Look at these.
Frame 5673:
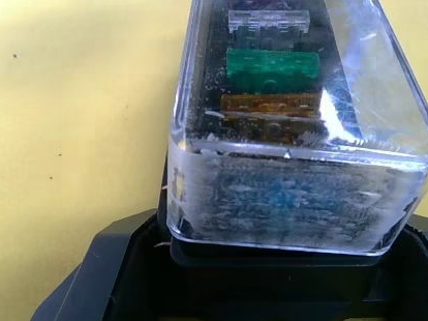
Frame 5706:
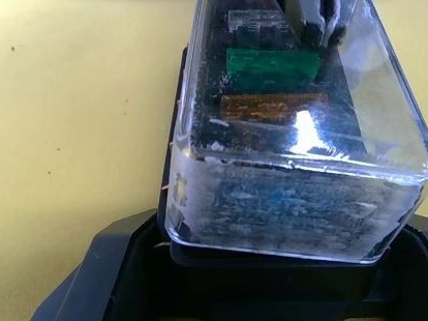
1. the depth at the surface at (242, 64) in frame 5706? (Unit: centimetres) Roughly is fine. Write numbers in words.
Eight centimetres.
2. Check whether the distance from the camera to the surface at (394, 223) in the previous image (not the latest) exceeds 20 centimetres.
No.
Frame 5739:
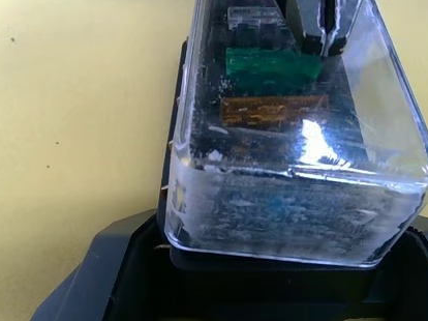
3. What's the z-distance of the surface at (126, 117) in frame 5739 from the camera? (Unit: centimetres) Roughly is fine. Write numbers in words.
Thirteen centimetres.
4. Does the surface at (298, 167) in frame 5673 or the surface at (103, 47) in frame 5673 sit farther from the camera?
The surface at (103, 47) in frame 5673.
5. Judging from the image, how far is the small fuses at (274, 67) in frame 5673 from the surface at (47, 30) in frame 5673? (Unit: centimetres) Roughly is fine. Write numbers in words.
Fourteen centimetres.
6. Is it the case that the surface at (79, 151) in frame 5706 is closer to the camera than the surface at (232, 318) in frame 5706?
No.
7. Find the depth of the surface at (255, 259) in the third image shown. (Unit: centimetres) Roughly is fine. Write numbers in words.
Seven centimetres.
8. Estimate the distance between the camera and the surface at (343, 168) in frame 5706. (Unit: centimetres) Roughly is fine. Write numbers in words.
Six centimetres.
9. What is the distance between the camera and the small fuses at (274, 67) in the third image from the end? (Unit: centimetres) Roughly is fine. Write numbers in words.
Eight centimetres.
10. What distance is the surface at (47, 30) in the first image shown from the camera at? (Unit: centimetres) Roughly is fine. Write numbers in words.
Eighteen centimetres.
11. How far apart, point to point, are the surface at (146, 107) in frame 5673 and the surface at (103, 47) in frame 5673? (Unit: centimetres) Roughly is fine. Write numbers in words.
Five centimetres.
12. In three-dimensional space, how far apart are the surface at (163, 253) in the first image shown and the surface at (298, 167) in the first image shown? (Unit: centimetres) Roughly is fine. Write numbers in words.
Three centimetres.
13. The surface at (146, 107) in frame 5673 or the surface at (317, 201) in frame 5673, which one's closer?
The surface at (317, 201) in frame 5673.
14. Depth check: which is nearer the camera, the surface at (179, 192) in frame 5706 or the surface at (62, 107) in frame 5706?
The surface at (179, 192) in frame 5706.
